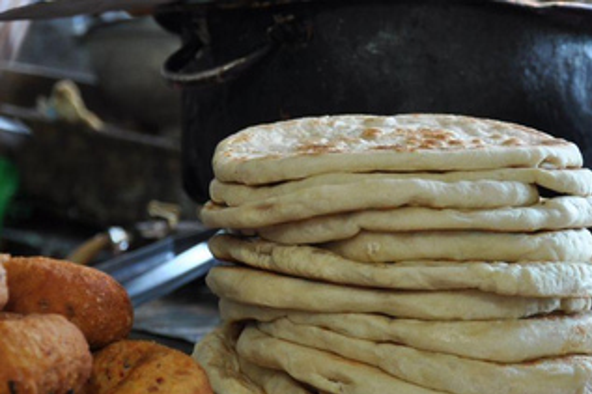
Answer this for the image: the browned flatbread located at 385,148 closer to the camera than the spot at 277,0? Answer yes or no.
Yes.
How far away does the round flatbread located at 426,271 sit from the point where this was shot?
Seen from the camera, the round flatbread located at 426,271 lies at a depth of 88.0 cm.
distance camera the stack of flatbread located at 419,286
The camera is separated from the stack of flatbread located at 419,286 by 88.3 cm.
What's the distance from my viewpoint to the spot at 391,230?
Looking through the camera, the spot at 391,230 is about 88.6 cm away.
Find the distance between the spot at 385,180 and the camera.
From the look of it, the spot at 385,180 is 87.8 cm from the camera.
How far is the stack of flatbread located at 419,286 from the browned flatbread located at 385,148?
The 3D distance between the stack of flatbread located at 419,286 and the browned flatbread located at 385,148 comes to 8.3 cm.
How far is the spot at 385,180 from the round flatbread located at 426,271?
The spot at 385,180 and the round flatbread located at 426,271 sit about 5.3 cm from each other.
